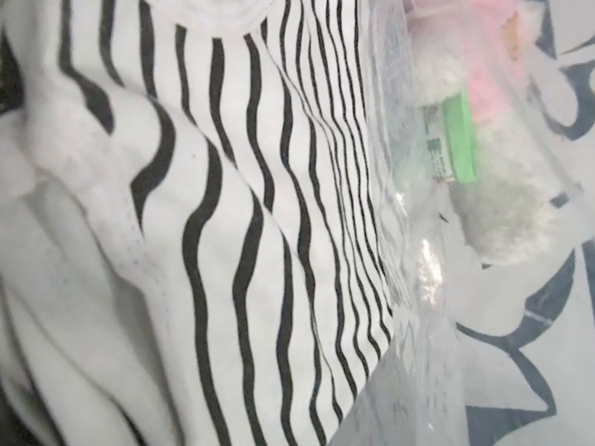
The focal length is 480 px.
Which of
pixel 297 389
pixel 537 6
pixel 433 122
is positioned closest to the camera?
pixel 297 389

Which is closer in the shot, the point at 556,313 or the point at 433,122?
the point at 433,122

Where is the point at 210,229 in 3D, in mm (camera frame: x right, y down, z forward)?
(-20, 1, 106)

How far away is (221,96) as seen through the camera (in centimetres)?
13.1

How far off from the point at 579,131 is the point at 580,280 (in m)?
0.140

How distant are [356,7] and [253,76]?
0.488 ft

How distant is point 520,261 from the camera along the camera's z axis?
409 mm

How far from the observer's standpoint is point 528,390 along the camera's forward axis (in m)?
0.564

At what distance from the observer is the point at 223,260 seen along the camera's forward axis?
0.110 meters

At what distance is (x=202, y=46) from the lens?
4.86 inches

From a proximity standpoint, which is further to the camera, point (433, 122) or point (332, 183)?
point (433, 122)

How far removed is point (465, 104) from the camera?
399 millimetres

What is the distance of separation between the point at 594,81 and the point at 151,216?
55.9 centimetres

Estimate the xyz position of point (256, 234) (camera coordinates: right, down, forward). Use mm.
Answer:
(-12, 3, 126)

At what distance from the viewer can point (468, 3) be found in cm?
39.8

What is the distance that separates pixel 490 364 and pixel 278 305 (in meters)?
0.502

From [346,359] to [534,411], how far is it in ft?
1.462

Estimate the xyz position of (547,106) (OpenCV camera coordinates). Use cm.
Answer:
(24.9, -11.1, 55.1)

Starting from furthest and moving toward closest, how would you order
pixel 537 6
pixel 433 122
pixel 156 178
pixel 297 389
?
1. pixel 537 6
2. pixel 433 122
3. pixel 297 389
4. pixel 156 178

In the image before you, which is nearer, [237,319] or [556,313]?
[237,319]

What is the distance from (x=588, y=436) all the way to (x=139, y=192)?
1.964 feet

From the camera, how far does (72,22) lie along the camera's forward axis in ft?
0.254

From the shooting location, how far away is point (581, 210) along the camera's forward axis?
21.32 inches
